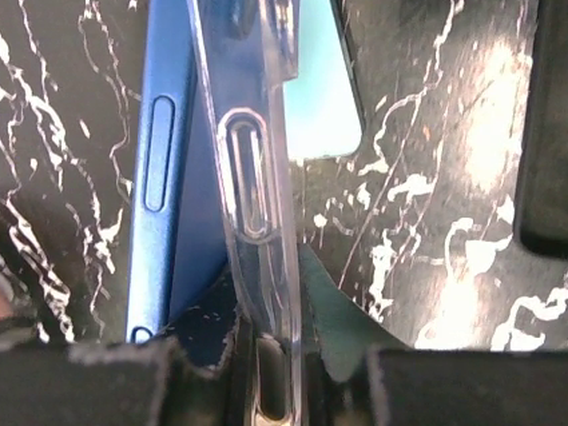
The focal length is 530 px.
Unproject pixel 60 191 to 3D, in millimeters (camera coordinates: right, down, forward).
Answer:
(-144, -14, 336)

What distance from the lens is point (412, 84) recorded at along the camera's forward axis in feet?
0.70

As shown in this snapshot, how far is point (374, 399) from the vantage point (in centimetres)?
3.9

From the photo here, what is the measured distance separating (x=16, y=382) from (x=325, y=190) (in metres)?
0.23

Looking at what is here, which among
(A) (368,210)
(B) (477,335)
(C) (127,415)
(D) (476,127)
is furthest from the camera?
(B) (477,335)

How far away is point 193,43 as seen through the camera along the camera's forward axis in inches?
2.52

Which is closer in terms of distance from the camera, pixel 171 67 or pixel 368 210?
pixel 171 67

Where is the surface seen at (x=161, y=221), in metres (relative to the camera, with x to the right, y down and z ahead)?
(-0.017, 0.001, 0.073)

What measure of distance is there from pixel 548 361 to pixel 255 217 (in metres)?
0.05

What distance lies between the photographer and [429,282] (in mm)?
275

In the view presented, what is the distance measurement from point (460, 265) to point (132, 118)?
0.19 m

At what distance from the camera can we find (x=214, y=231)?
0.280 ft

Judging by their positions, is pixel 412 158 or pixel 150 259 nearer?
pixel 150 259

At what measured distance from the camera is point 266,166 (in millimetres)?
72

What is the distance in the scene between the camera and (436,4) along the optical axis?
19.2 centimetres

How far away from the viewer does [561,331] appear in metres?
0.26

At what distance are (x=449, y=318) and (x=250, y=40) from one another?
9.87 inches

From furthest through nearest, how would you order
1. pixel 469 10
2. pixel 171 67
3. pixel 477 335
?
pixel 477 335
pixel 469 10
pixel 171 67

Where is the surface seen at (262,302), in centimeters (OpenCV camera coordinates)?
(-0.3, 1.4, 8.2)

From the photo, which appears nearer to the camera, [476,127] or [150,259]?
[150,259]

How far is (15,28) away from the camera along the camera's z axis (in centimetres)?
26.8
